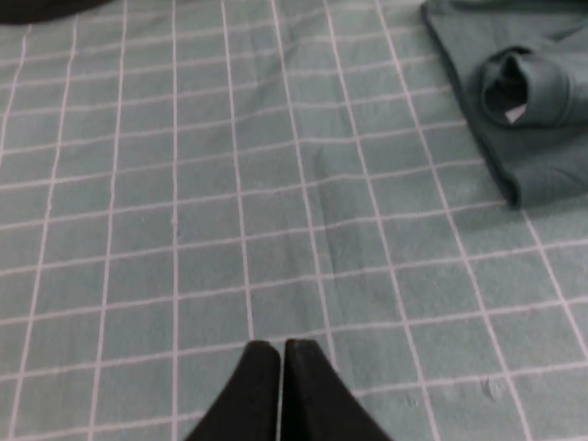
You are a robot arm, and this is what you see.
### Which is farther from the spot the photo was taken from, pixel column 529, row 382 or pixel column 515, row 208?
When pixel column 529, row 382 and pixel column 515, row 208 are compared by camera distance, the farther is pixel column 515, row 208.

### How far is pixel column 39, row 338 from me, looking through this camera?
Measured from the camera, pixel column 39, row 338 is 38.0cm away.

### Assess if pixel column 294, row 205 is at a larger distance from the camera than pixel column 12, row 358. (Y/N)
Y

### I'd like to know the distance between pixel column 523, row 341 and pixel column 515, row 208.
In the real scene, pixel column 523, row 341 and pixel column 515, row 208 are separated by 9.7cm, point to point.

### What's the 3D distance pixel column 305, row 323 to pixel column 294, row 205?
Pixel column 305, row 323 and pixel column 294, row 205 are 9.6cm apart.

